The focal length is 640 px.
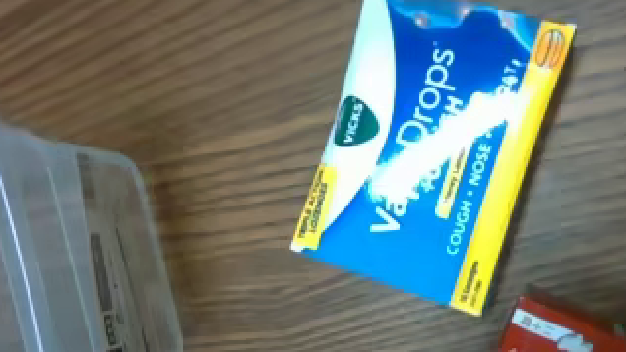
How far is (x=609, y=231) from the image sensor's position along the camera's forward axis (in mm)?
245

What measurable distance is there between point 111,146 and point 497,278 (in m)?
0.198

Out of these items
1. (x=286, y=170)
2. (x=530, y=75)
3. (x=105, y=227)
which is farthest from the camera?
(x=286, y=170)

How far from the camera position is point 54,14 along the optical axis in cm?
34.5

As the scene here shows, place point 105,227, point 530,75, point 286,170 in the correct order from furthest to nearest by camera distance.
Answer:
point 286,170 > point 105,227 > point 530,75

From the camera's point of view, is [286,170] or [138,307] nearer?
[138,307]

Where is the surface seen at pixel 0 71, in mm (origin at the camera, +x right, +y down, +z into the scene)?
(-163, -54, 356)

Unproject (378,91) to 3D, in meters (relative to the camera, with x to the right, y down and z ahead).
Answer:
(0.026, -0.032, 0.247)

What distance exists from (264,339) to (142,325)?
2.27 inches

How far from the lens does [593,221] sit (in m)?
0.247

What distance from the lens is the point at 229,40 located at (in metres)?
0.309

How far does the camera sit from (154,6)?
0.324 m

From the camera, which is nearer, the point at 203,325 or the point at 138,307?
the point at 138,307

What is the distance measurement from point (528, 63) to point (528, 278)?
0.087 m

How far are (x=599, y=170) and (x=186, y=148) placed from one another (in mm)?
187

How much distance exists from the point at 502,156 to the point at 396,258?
2.20 inches

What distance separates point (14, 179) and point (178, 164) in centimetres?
10.9

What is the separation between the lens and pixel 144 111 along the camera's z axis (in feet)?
1.061

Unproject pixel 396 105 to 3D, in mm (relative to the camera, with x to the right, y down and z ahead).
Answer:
(32, -27, 244)

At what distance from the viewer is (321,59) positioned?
0.292 meters

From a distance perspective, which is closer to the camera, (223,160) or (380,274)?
(380,274)

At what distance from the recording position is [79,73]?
1.107ft

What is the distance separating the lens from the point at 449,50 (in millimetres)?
239
